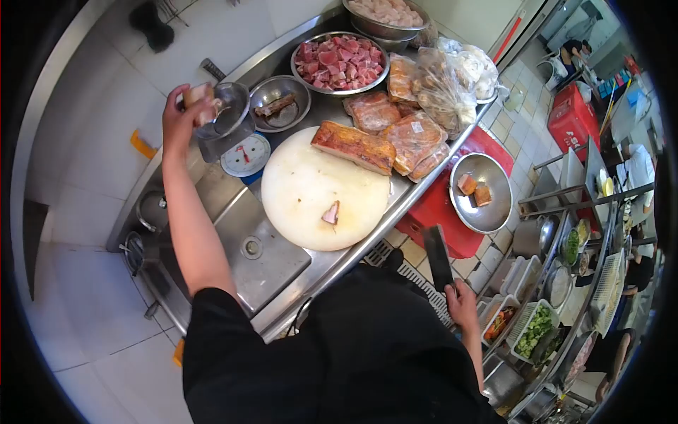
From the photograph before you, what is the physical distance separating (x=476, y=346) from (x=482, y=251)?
52.78 inches

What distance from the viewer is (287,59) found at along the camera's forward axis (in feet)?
2.192

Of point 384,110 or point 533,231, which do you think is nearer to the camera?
point 384,110

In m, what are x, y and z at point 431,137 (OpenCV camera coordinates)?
(0.274, -0.189, 0.596)

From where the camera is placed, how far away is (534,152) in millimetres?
1551

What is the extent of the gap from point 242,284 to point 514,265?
1.688 metres

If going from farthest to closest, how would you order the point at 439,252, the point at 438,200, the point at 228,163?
the point at 438,200, the point at 228,163, the point at 439,252

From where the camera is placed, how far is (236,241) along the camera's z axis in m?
1.096

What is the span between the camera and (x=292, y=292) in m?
0.644

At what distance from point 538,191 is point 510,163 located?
2.603ft

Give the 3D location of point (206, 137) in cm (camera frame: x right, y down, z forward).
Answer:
(-32.9, -15.6, 45.0)

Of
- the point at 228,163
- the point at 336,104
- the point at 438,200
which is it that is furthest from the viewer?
the point at 438,200

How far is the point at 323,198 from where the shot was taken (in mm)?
612

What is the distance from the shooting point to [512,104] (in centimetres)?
158.5

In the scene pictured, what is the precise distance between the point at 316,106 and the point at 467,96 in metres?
0.540

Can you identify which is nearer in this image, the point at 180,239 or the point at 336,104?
the point at 180,239

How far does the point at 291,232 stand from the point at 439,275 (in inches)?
16.69

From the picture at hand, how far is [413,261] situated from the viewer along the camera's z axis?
142.3cm

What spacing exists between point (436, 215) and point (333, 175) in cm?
57.5

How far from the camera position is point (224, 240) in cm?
107.3

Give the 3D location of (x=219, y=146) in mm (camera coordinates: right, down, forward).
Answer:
(-306, -138, 485)

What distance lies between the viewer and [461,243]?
35.60 inches

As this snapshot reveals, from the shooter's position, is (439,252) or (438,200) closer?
(439,252)
